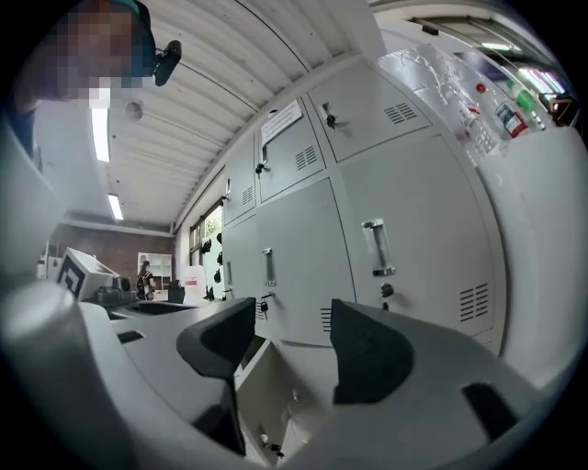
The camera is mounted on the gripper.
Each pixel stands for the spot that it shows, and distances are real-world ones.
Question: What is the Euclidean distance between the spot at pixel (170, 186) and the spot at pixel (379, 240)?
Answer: 339.9 cm

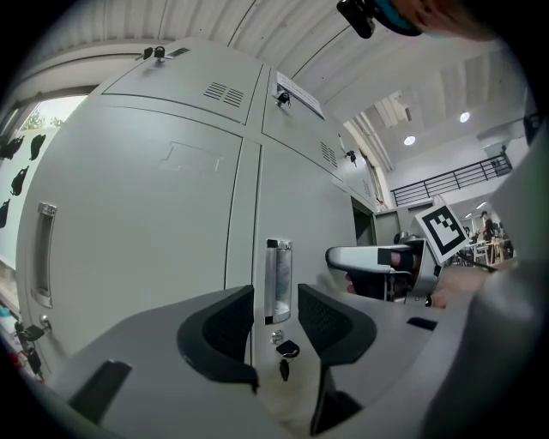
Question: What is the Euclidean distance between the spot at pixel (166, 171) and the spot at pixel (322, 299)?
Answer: 18.1 cm

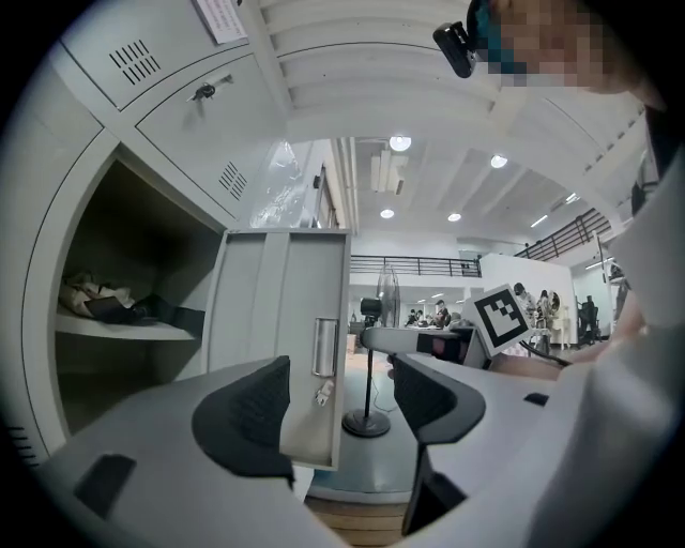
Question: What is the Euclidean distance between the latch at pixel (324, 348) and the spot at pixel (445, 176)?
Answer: 562.3 cm

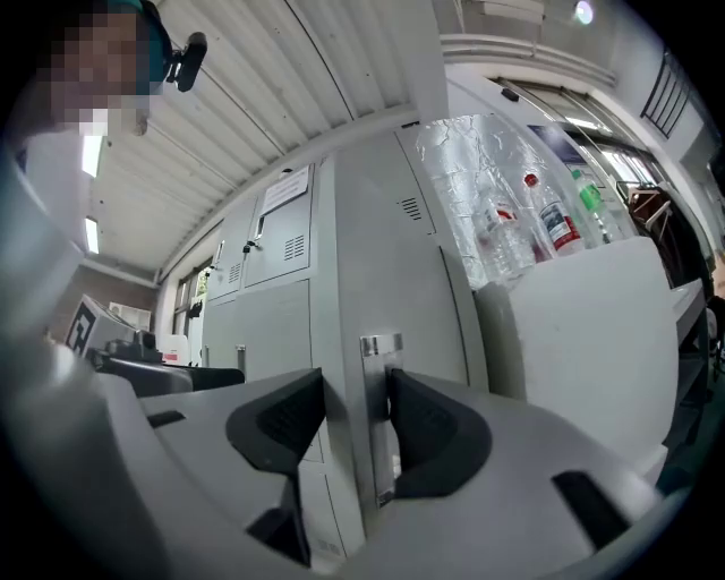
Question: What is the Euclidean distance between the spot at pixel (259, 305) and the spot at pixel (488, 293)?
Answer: 53.2 cm

